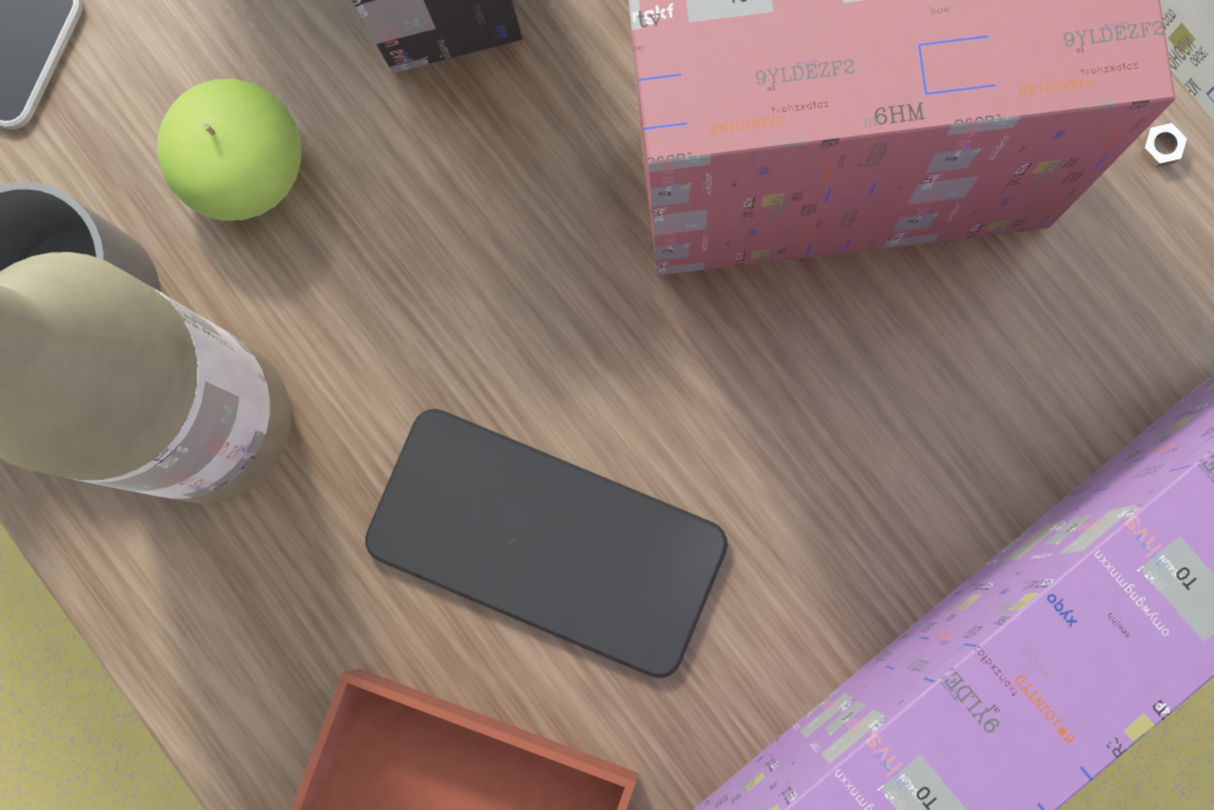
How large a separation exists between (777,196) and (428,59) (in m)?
0.213

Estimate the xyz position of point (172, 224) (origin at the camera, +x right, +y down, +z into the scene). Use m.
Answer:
(-0.197, -0.082, 0.788)

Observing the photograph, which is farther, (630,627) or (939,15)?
(630,627)

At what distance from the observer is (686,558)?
75.3 centimetres

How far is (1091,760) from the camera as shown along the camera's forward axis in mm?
550

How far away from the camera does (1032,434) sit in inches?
29.95

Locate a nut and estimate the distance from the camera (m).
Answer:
[1171, 137], 0.768 m

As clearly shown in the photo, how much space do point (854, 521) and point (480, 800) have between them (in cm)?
20.2

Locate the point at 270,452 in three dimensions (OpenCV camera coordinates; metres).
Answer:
(-0.146, 0.021, 0.755)

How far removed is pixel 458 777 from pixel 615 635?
0.300ft

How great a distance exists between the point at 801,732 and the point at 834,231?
0.206 m

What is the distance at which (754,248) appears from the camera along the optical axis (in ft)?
2.430

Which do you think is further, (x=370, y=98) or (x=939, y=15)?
(x=370, y=98)

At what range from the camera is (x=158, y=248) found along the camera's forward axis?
0.787 m

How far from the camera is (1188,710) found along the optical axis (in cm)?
156.1

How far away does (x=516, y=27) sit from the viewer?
773 millimetres

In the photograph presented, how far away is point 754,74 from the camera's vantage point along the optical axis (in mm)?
579

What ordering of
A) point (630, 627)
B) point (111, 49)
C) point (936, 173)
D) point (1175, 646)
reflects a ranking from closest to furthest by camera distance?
1. point (1175, 646)
2. point (936, 173)
3. point (630, 627)
4. point (111, 49)
